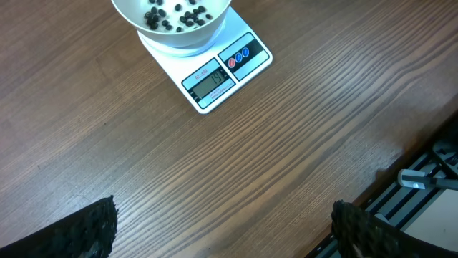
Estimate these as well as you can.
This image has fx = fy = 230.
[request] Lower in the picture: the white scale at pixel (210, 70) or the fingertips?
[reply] the fingertips
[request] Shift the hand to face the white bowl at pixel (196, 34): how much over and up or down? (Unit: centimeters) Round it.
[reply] left by 4, up by 5
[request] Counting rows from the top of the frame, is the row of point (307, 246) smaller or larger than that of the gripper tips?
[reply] larger
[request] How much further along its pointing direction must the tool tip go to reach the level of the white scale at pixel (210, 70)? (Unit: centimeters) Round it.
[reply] 30
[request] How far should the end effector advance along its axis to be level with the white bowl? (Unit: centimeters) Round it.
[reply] 25
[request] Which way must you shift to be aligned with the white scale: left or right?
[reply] left
